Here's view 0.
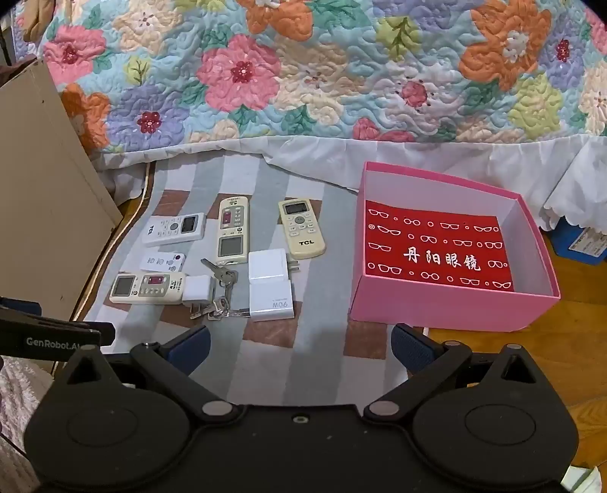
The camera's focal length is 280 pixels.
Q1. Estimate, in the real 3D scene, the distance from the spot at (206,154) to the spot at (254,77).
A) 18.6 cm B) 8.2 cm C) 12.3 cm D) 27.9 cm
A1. A)

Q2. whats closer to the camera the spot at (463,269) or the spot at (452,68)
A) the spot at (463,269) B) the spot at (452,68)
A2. B)

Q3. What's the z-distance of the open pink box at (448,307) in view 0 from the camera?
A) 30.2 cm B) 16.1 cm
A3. A)

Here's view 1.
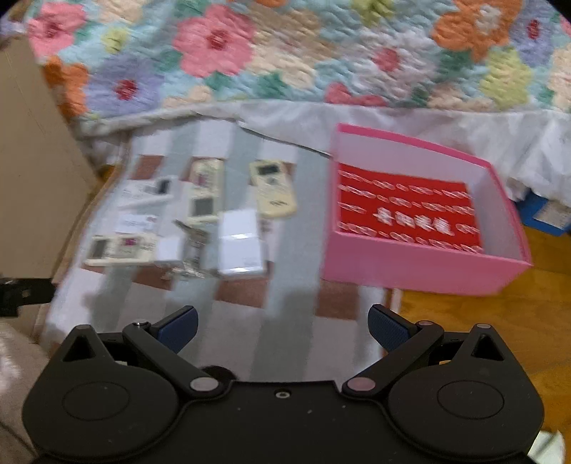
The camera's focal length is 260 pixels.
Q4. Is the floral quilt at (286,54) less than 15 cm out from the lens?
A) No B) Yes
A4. A)

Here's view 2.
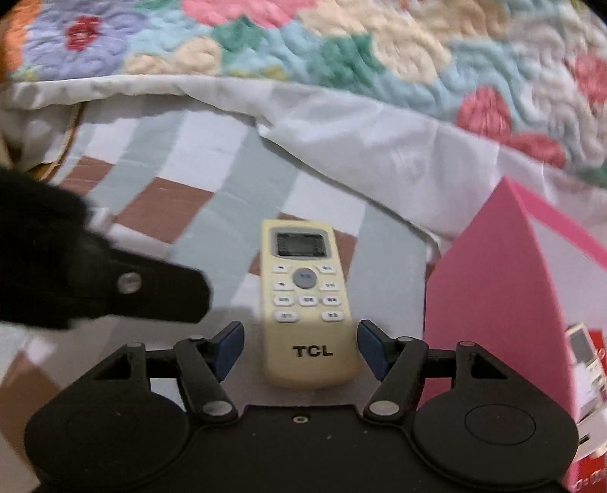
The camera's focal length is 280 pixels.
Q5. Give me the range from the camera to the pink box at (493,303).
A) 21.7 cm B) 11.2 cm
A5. B)

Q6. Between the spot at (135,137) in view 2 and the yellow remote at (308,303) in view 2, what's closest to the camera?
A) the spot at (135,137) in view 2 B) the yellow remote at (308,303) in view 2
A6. B)

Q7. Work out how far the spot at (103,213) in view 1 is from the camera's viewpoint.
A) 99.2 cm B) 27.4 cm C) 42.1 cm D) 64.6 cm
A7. C)

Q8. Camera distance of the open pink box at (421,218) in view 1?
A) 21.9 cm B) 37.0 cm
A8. B)

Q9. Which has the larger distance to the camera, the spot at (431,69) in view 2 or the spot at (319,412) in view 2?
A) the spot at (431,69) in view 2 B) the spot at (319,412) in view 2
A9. A)

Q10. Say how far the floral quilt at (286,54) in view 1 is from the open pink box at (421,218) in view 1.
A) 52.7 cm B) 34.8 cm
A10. B)

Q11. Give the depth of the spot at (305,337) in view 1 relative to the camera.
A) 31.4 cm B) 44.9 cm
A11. A)

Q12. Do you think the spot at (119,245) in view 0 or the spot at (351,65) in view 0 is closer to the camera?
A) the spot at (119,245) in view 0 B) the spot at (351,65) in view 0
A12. B)

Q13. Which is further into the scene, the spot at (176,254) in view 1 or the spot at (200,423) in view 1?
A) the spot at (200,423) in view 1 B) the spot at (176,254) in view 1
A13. B)

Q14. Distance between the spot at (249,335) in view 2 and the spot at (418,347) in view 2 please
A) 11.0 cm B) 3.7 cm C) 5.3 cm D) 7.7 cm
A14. A)

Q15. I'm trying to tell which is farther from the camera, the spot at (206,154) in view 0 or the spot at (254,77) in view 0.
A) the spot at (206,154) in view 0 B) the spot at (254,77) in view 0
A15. A)

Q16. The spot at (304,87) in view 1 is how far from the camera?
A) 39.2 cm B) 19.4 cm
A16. A)

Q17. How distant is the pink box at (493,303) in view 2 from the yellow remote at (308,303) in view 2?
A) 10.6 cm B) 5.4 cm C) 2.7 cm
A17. A)

